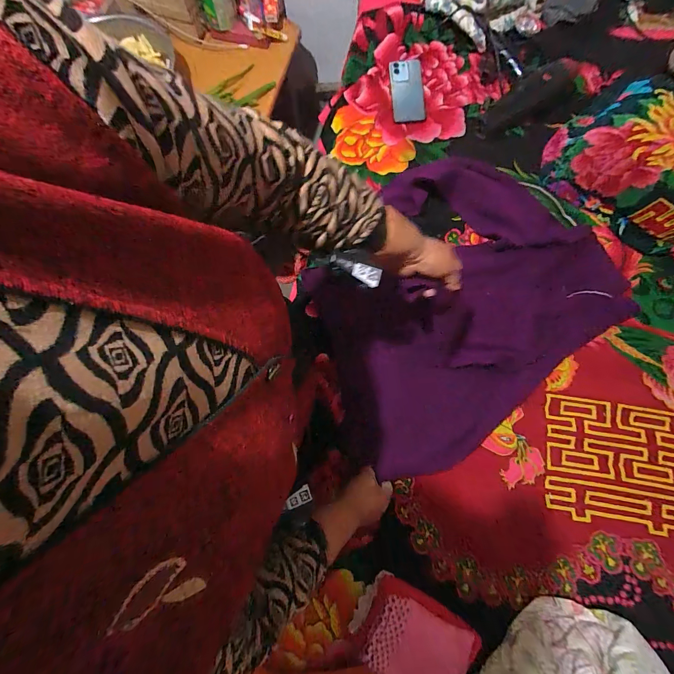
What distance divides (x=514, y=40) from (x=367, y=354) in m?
0.85

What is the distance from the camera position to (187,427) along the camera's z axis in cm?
18.8

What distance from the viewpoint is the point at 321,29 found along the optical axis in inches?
49.04

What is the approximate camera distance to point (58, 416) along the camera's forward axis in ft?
0.41

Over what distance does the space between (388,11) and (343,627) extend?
4.433 ft

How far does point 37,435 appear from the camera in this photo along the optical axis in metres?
0.12

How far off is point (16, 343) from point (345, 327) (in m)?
0.58

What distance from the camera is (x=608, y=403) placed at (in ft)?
2.29

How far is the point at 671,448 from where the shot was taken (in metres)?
0.67

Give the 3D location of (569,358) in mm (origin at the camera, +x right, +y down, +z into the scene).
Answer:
(513, 46, 714)

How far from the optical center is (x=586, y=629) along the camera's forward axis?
0.53 m

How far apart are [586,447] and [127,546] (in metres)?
0.82

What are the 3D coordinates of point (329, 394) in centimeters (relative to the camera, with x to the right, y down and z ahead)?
(-1.5, 11.3, 63.7)

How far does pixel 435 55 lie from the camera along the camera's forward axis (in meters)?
0.80

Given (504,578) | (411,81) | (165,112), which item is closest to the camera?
(165,112)

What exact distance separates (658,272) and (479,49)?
2.235 ft

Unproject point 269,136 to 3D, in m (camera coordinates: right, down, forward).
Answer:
(-0.060, -0.178, 0.288)

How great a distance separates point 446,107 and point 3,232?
926mm

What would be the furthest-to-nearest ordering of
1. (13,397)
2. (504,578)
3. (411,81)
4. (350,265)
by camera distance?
(411,81) > (504,578) > (350,265) > (13,397)

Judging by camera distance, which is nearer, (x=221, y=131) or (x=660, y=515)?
(x=221, y=131)

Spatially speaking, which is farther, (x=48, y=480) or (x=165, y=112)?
(x=165, y=112)

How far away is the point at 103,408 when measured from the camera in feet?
0.46

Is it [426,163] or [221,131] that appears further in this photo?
[426,163]
